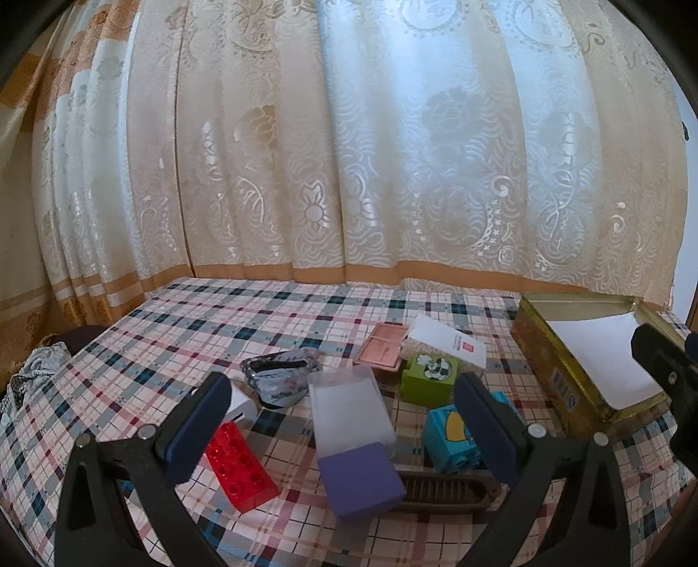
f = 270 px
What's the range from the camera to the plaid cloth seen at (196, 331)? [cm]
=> 30.9 cm
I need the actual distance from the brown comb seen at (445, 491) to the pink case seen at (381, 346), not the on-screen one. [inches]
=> 5.9 in
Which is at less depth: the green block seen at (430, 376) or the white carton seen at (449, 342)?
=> The green block
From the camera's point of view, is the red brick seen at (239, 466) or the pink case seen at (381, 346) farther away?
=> The pink case
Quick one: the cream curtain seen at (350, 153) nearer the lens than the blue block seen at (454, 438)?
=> No
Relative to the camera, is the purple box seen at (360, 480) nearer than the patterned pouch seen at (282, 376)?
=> Yes
